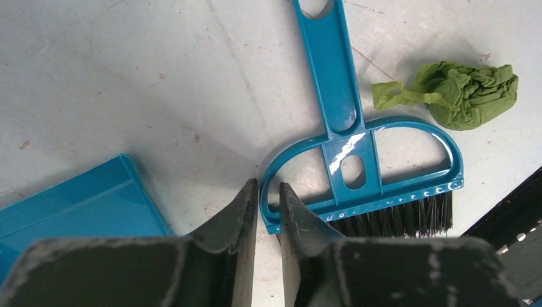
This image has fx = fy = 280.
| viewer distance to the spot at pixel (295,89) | 128 millimetres. |
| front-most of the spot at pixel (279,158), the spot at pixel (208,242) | The spot at pixel (208,242). |
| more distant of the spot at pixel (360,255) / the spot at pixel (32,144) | The spot at pixel (32,144). |
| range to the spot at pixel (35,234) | 165 millimetres. |
